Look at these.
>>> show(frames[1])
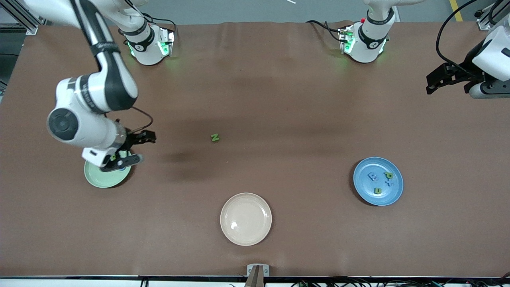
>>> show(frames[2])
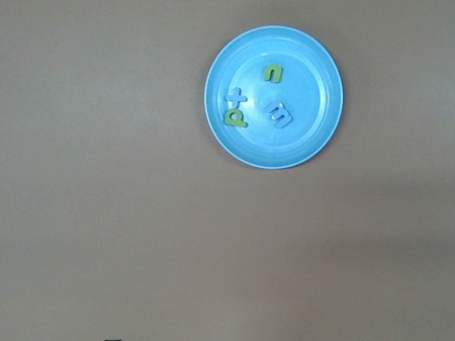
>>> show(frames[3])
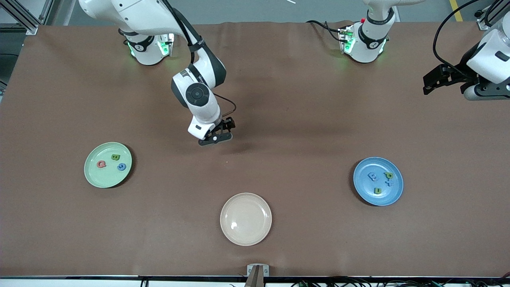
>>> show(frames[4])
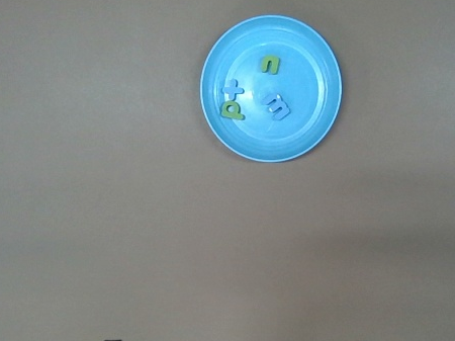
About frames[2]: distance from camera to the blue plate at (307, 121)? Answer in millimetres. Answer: 583 mm.
